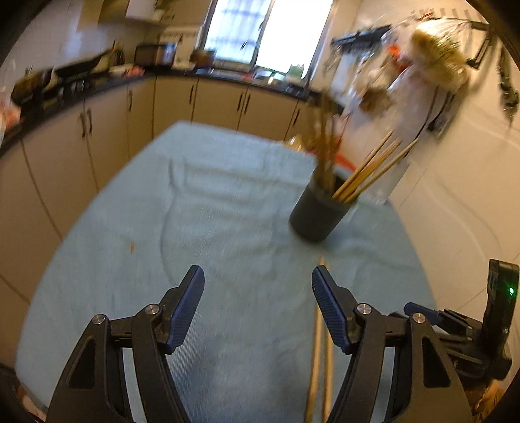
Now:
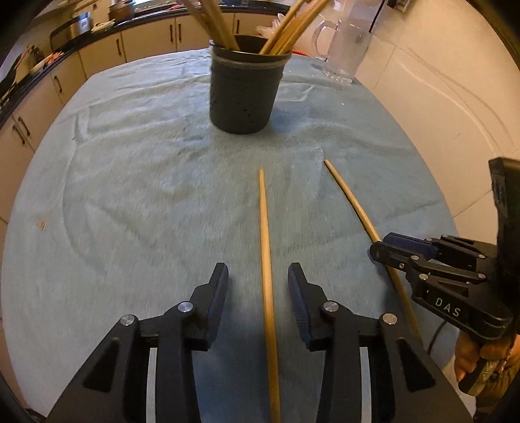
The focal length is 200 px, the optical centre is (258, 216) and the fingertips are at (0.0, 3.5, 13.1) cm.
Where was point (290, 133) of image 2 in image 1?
[338, 248]
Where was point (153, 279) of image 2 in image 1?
[244, 327]
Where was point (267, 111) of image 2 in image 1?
[330, 231]
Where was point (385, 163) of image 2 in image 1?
[395, 277]
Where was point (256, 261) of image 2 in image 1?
[311, 328]
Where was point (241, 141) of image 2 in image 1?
[308, 246]
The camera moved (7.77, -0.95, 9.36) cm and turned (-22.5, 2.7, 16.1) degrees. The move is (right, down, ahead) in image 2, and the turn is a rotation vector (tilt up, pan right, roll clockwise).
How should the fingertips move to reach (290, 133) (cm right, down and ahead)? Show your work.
Match in image 1: (338, 248)
Lens distortion: too large to triangulate
Depth ≈ 22.7 cm
Right of the camera ≈ 3.8 cm
Down from the camera ≈ -10.1 cm
Offset = (right, down, depth) − fingertips = (3.8, -10.1, 22.7) − (0.0, 3.5, 13.1) = (3.8, -13.6, 9.6) cm
Is that point where the fingertips would close? no
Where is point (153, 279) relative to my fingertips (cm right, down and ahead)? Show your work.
Match in image 1: (244, 327)
Lens distortion: too large to triangulate
Depth ≈ 13.3 cm
Right of the camera ≈ -8.1 cm
Down from the camera ≈ 4.8 cm
Offset = (right, down, depth) − fingertips = (-8.1, 4.8, 13.3) − (0.0, 3.5, 13.1) = (-8.1, 1.3, 0.2) cm
Is that point where the fingertips would close? no
